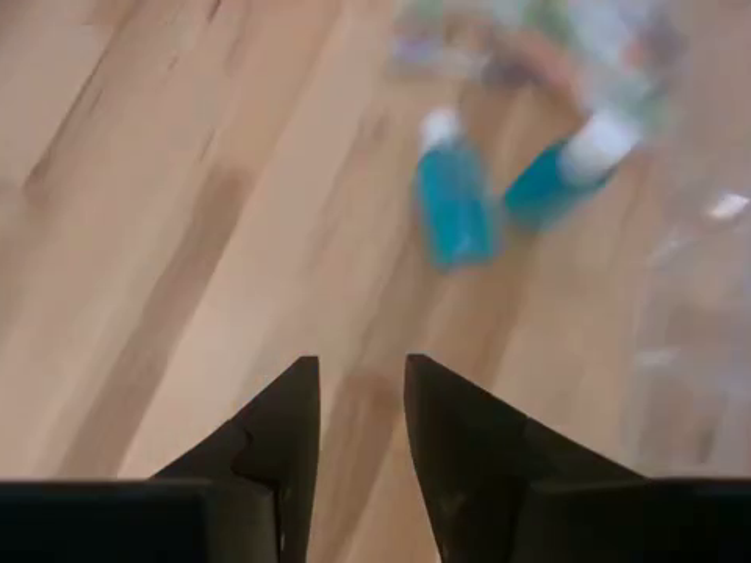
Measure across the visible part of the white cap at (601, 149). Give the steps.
Actual size ≈ 2.2 cm
Endpoints: (582, 130), (616, 164)
Apparent size = √((616 − 582)² + (164 − 130)²) = 48 px
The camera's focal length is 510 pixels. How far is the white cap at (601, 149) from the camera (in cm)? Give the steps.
Distance = focal length × actual size / apparent size = 510 × 2.2 / 48 = 23.4 cm
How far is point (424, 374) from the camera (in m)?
0.10
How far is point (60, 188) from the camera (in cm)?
30.9
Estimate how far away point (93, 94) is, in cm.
32.4
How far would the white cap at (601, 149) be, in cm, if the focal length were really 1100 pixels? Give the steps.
Distance = focal length × actual size / apparent size = 1100 × 2.2 / 48 = 50.4 cm
